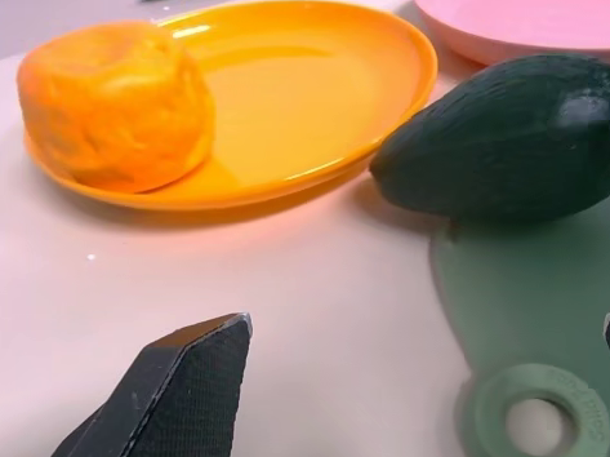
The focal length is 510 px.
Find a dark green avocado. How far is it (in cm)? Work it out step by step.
Position in the image: (538, 137)
Opposite edges: (508, 61), (508, 220)
Size in pixels = 220 - 61 = 159 px
True size: about 5.1 cm
Distance = focal length * true size / size in pixels = 510 * 5.1 / 159 = 16.4 cm
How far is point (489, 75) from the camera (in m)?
0.164
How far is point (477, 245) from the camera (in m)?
0.187
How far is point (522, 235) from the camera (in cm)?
18.8
